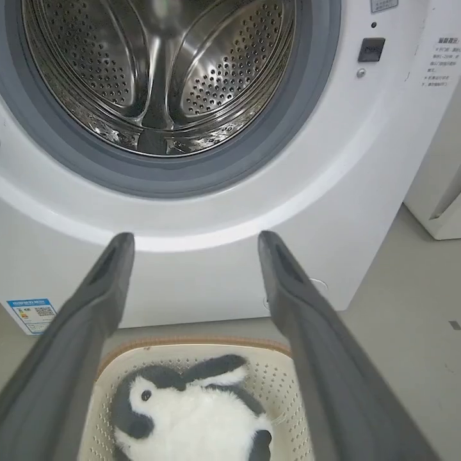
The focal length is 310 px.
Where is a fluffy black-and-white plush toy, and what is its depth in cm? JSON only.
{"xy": [187, 417], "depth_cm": 38.7}
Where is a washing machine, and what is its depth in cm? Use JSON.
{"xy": [24, 127], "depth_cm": 33.4}
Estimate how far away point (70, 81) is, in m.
0.670
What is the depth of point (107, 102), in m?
0.699
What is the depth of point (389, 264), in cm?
70.8
